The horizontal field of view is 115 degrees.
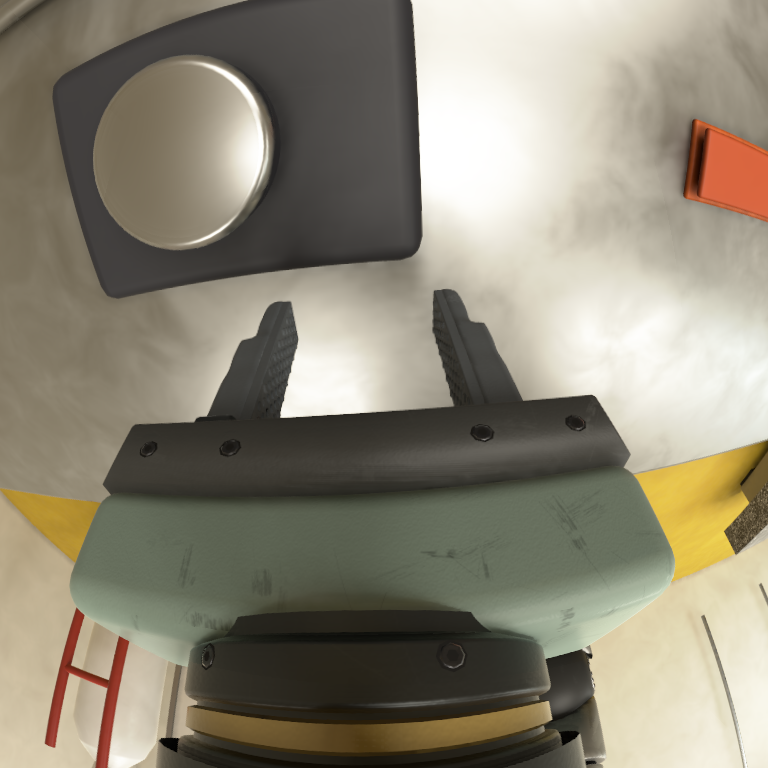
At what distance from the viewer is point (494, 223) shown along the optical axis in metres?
0.17

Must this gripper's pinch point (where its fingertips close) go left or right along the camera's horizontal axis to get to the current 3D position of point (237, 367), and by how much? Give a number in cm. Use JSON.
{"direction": "left", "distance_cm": 3.9}

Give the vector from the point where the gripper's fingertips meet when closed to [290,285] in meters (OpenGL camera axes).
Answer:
(-0.040, 0.022, -0.032)

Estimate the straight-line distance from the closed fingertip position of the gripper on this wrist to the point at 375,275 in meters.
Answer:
0.04

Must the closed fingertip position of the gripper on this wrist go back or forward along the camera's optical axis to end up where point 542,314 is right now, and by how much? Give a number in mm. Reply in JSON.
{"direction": "forward", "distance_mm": 47}

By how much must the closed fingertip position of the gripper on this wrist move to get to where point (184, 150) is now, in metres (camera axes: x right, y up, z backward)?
(-0.051, 0.040, 0.072)

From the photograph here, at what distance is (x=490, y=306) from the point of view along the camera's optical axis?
0.20m

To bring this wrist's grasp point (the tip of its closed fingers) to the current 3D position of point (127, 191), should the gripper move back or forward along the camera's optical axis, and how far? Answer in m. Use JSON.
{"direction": "back", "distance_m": 0.067}

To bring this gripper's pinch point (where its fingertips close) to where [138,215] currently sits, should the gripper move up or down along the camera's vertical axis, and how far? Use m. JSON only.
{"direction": "up", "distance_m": 0.026}

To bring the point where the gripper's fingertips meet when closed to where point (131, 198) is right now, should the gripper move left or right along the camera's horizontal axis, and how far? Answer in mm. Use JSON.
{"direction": "left", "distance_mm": 73}

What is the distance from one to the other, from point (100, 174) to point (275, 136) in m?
0.06

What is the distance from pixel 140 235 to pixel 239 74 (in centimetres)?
6.1

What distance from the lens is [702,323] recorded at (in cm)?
21.2

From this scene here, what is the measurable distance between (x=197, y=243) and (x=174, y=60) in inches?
2.40

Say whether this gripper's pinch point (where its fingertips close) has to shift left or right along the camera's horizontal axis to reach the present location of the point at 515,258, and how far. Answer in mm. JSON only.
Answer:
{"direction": "right", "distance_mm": 78}

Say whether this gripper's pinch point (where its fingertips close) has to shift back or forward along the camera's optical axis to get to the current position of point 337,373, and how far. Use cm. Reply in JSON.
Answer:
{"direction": "forward", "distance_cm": 6.9}

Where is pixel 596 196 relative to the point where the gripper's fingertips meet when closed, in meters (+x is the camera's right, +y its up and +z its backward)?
(0.120, 0.069, -0.002)

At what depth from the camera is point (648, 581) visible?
0.04 metres

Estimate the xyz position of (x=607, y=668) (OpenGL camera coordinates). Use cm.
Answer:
(231.2, -294.3, -271.1)

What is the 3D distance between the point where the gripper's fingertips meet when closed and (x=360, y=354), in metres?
0.06
